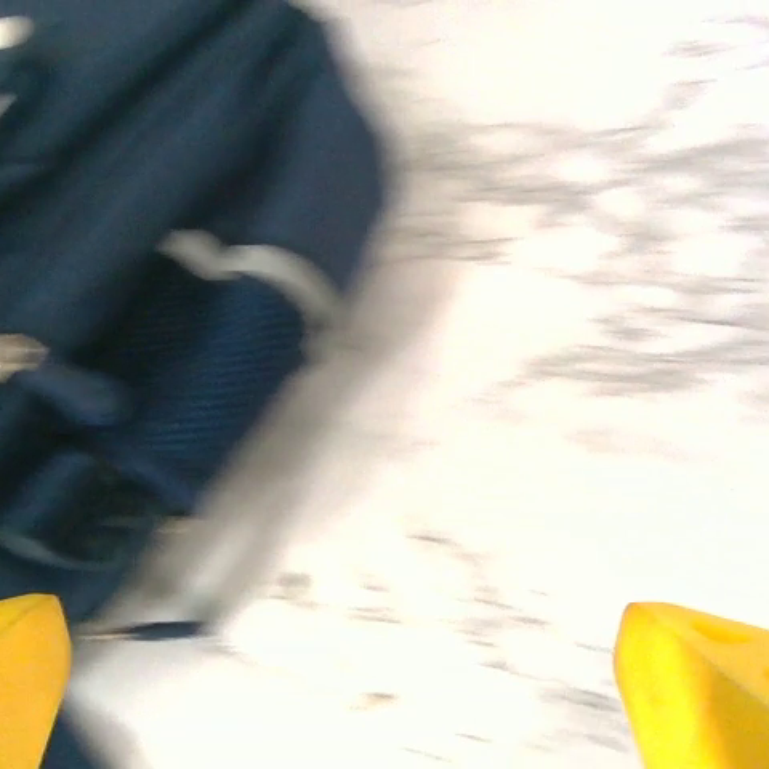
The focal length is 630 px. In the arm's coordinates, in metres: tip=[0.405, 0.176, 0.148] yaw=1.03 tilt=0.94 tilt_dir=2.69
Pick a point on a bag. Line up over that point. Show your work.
Bag: pixel (69, 241)
Spot straight below the gripper: (395, 689)
Offset right in the image ≈ -0.087 m
Offset up in the image ≈ 0.116 m
Image right, in the arm's axes = (cos(yaw), sin(yaw)) = (cos(1.03), sin(1.03)) = (0.515, 0.857)
Image up, in the arm's axes = (-sin(yaw), cos(yaw)) = (-0.857, 0.515)
Move = offset right · image right + offset up · image up = -0.087 · (0.515, 0.857) + 0.116 · (-0.857, 0.515) = (-0.144, -0.015) m
Target = tip + move = (0.405, 0.176) + (-0.144, -0.015) = (0.261, 0.161) m
Distance to move = √((-0.144)² + (-0.015)²) = 0.145 m
Lined up to begin with (within 0.02 m)? 0.145 ≥ 0.02, so no
